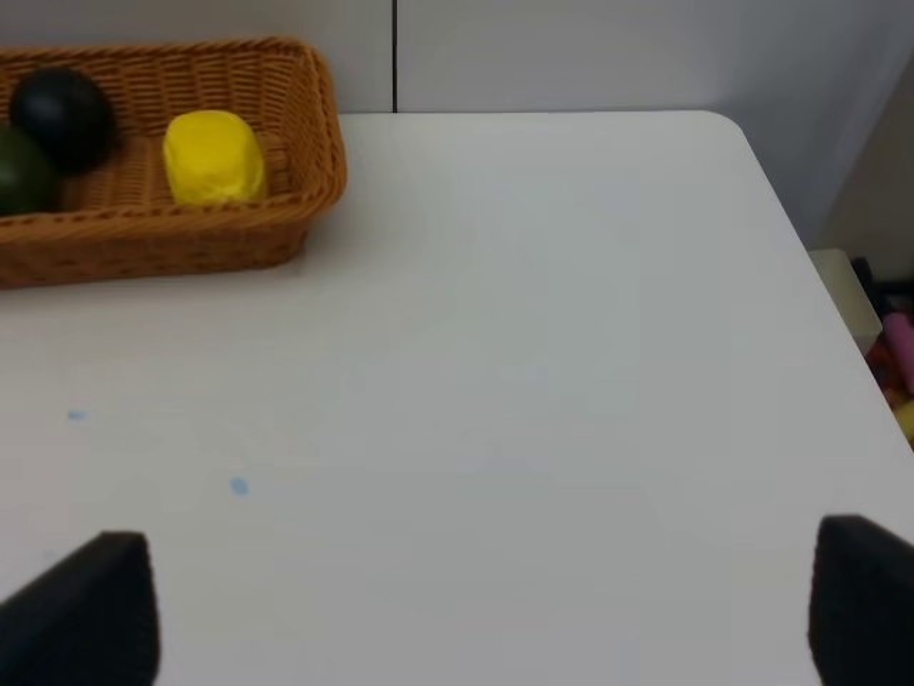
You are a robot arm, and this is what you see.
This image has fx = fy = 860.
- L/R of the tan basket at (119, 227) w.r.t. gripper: left
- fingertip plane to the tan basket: 359 millimetres
